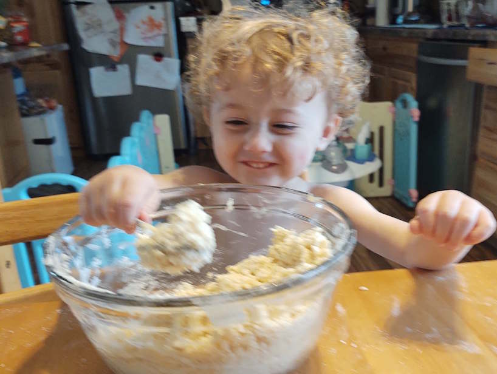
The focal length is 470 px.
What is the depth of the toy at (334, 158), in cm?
225.6
